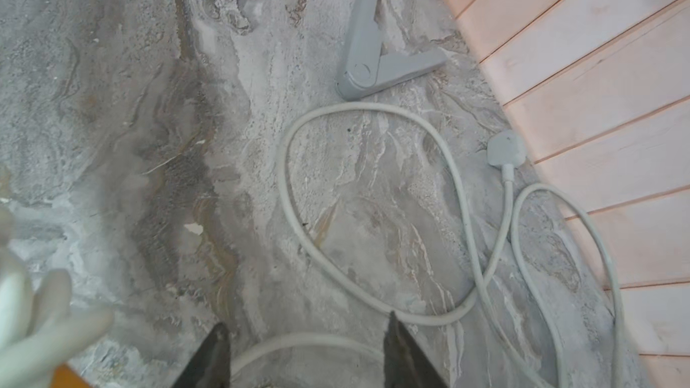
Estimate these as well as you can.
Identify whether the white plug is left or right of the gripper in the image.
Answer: right
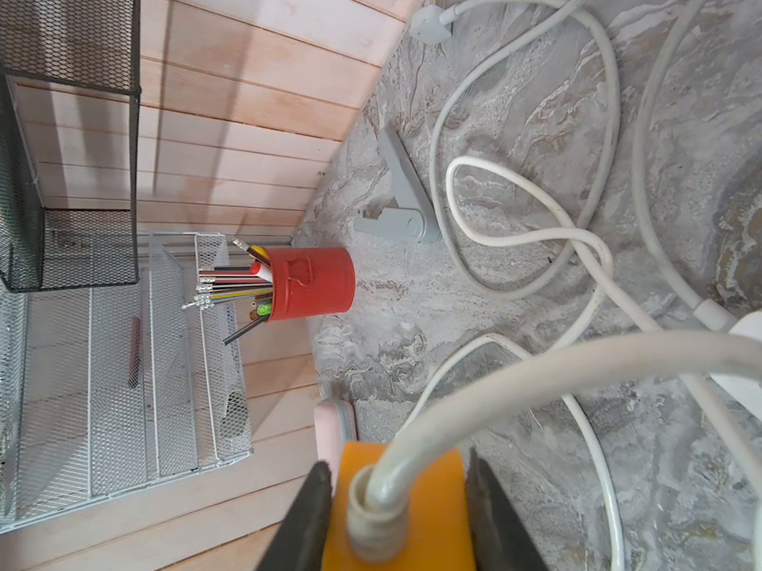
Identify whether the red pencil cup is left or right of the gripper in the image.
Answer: left
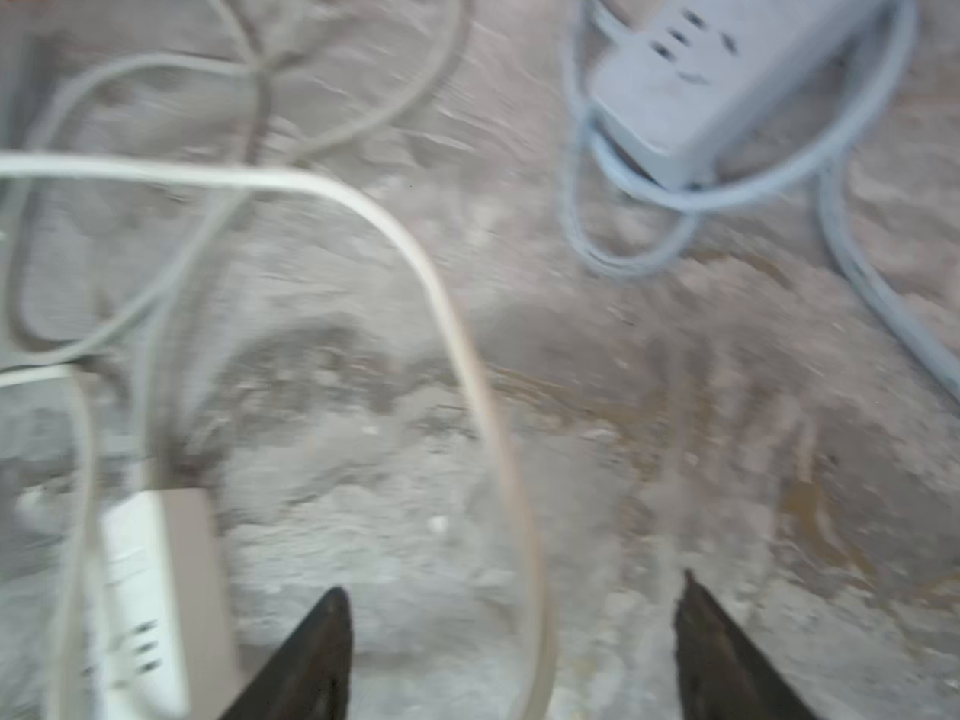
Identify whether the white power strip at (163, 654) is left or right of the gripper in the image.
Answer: left
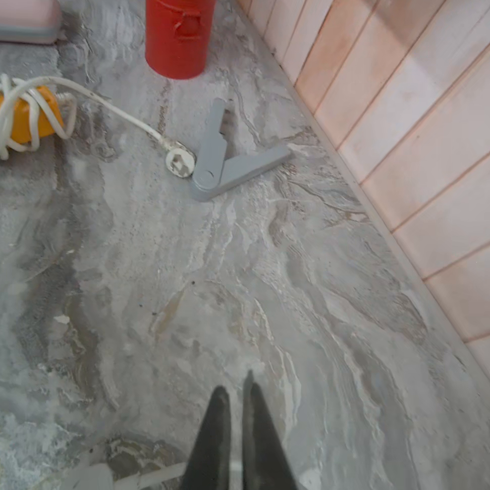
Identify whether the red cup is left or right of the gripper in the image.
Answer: left
